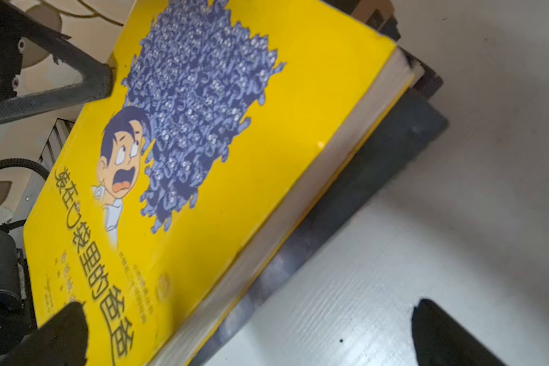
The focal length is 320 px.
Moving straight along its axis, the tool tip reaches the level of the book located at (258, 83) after 47 millimeters.
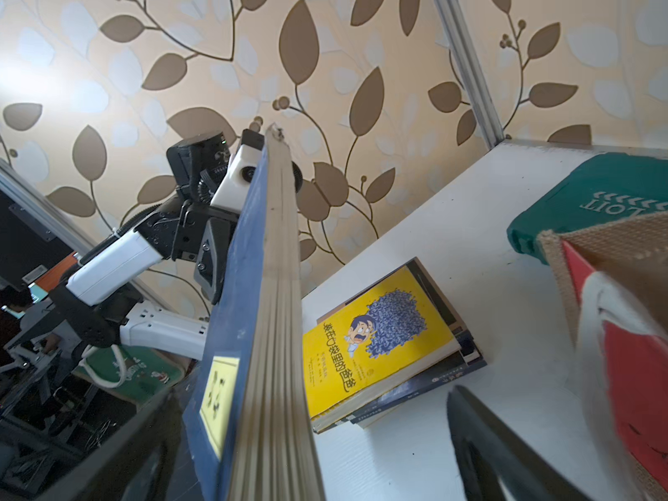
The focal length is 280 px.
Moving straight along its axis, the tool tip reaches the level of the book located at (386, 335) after 234 millimeters.
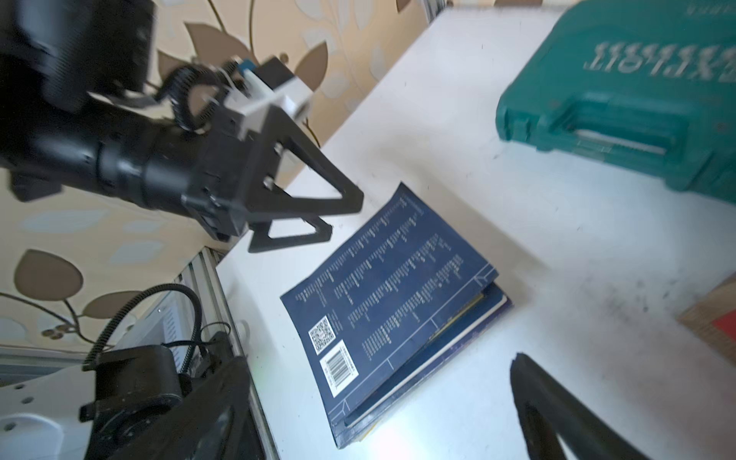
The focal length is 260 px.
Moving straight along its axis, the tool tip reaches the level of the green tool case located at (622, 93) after 208 millimeters.
